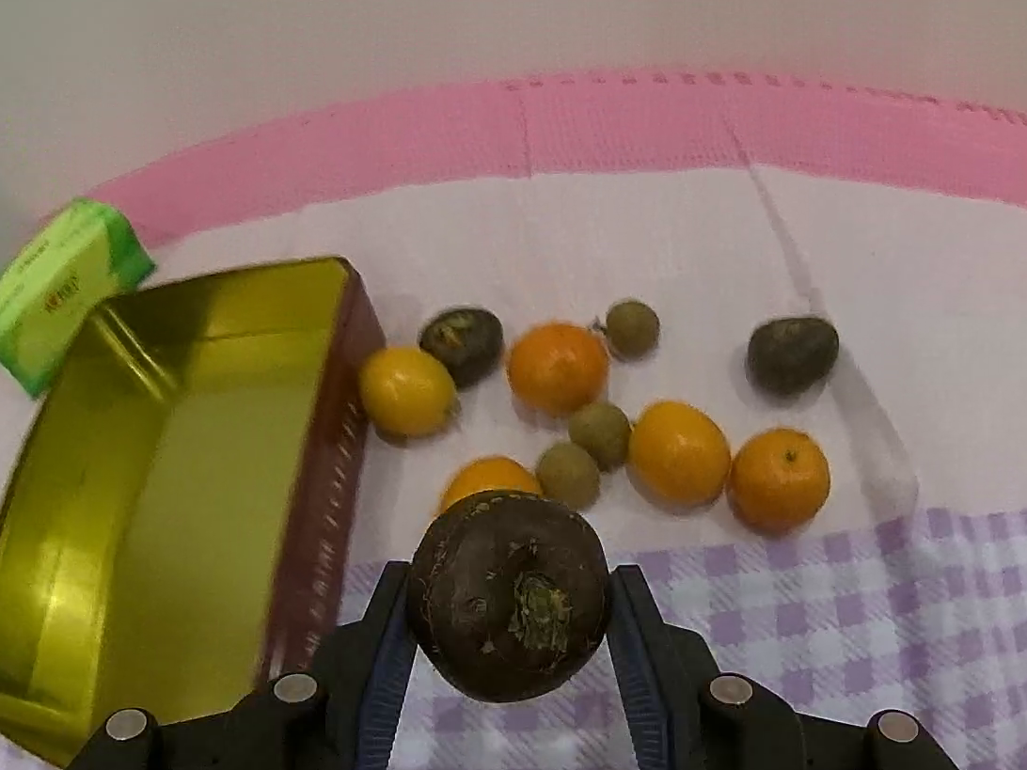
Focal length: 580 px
Query: Starting a slow upward pan at the bottom of the picture, which would a viewer see before the other: the green tissue pack or the brown round fruit located at [510, 570]?
Result: the brown round fruit
Query: Suppose a toy car drives from the orange located at [782, 476] straight to the photo's left side. Does it have to cross the middle of the photo?
Result: yes
Query: With pixel columns counted from the left edge, is the green tissue pack's column minus the centre column negative or positive?
Result: negative
Query: If the arm must approach the orange located at [782, 476] from the side without crossing over the green tissue pack in the image, should it come from the left or right?
Result: right
Query: Which way should the gripper drift, left or right, to steer clear of the gold tin tray located at [165, 557]?
Result: right
